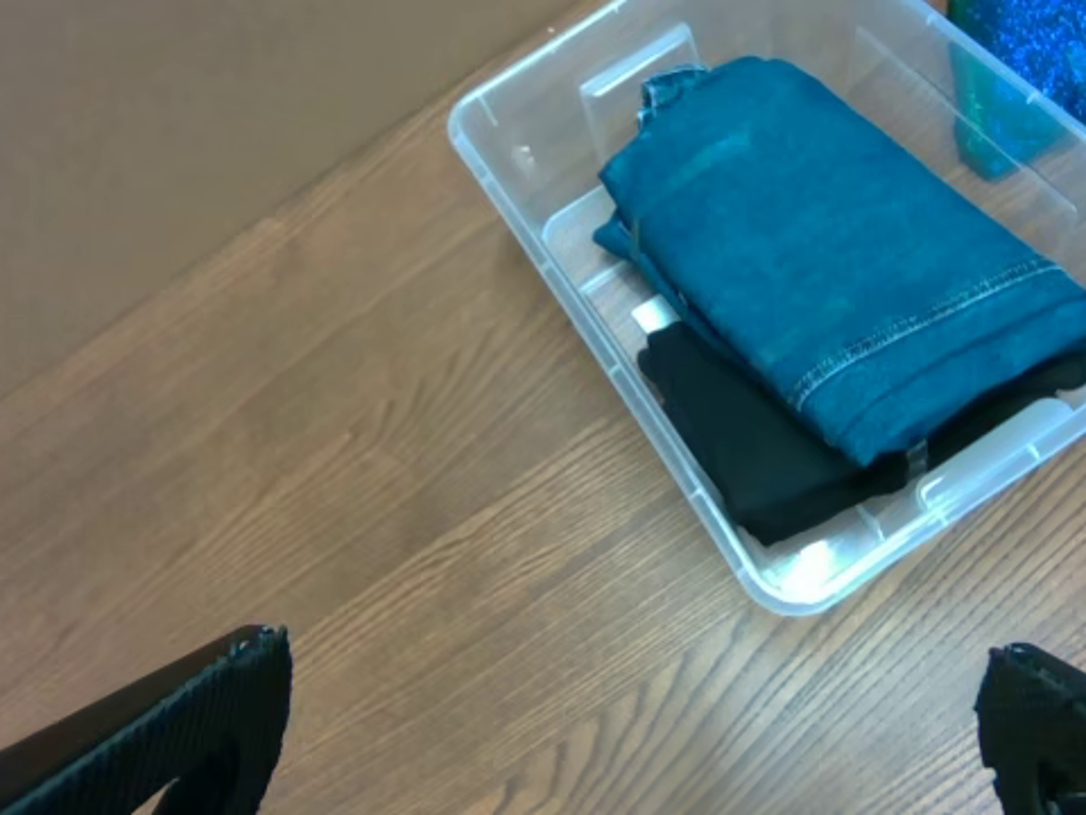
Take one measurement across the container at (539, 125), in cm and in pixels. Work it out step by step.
Actual size ≈ 27.2 cm
Opposite edges: (610, 376), (1035, 92)
Size in the image = √((1035 − 610)² + (376 − 92)²) = 511 px
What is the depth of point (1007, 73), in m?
0.397
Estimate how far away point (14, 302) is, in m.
0.604
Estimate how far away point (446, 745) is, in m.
0.462
